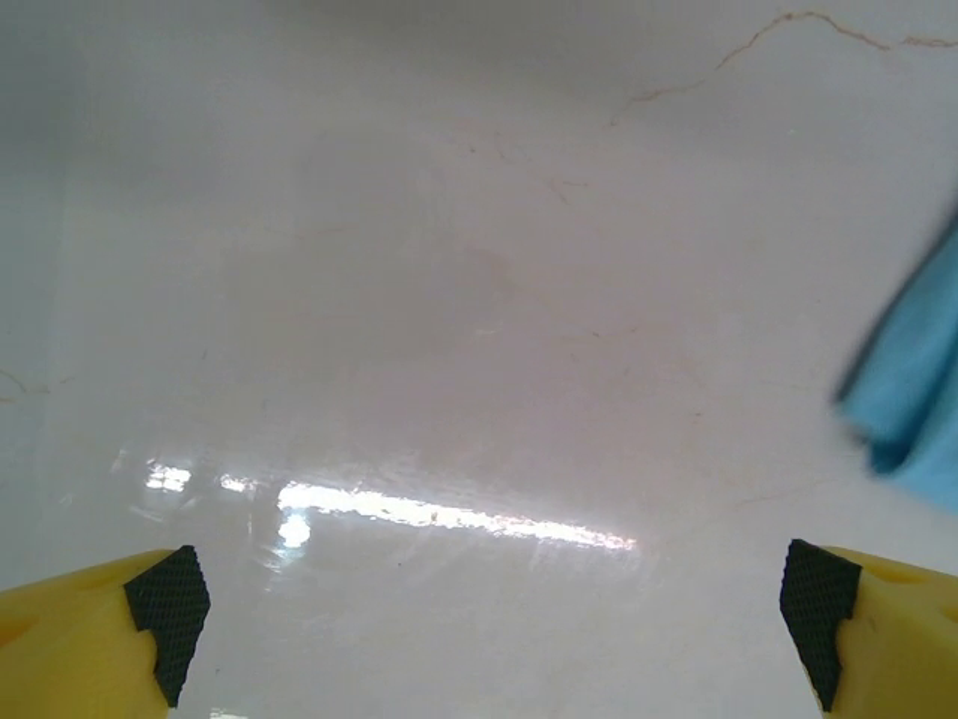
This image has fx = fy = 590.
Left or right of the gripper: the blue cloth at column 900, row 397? Right.
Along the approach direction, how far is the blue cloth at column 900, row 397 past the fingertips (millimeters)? 124 millimeters.
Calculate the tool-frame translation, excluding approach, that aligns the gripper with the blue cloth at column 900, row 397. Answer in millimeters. 156 millimeters right / 37 millimeters down.
